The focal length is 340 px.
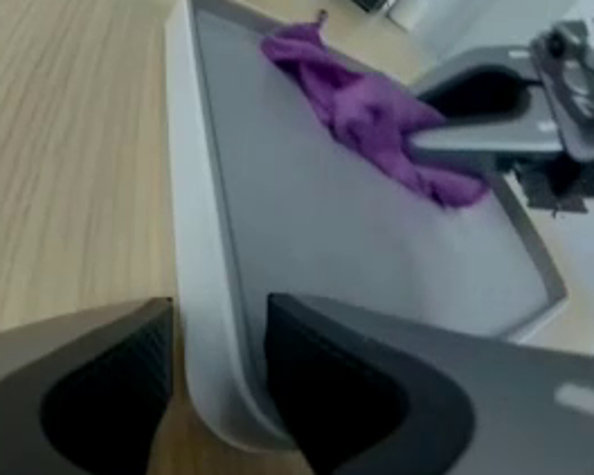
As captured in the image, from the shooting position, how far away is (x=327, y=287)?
0.149m

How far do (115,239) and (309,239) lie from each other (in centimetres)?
8.0

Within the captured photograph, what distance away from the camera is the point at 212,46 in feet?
0.623

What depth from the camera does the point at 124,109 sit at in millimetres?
142

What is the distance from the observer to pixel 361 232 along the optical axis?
17.2 cm

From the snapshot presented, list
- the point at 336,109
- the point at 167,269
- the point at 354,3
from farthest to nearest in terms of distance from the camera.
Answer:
the point at 354,3 → the point at 336,109 → the point at 167,269

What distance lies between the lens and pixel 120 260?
0.113m

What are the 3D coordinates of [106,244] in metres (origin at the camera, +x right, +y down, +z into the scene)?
(-0.068, 0.005, 0.112)

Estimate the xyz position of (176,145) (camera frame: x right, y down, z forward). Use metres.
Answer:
(-0.053, -0.040, 0.139)

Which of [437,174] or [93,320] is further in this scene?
[437,174]

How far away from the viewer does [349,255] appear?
0.534 ft

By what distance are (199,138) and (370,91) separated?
0.123 metres

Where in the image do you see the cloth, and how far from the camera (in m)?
[358, 97], 0.203 m

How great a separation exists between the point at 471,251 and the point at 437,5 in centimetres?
109.6

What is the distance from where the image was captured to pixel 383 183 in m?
0.227

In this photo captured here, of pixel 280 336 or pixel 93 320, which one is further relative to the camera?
pixel 280 336

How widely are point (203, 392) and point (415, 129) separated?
193mm

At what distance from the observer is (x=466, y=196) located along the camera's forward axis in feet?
0.781
